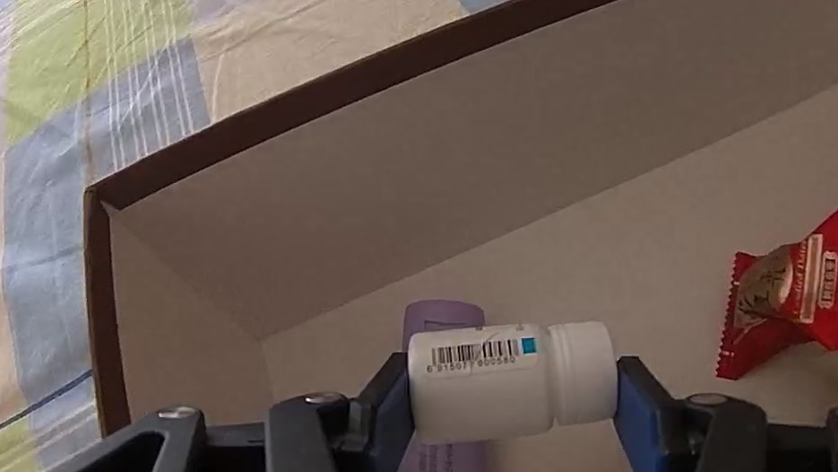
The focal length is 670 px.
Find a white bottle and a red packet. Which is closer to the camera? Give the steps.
White bottle: pixel (519, 378), depth ≈ 13.9 cm
Red packet: pixel (798, 292), depth ≈ 19.6 cm
Depths: 13.9 < 19.6
Closer to the camera: white bottle
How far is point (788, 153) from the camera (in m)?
0.270
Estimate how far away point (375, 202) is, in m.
0.210
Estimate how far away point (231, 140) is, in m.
0.166
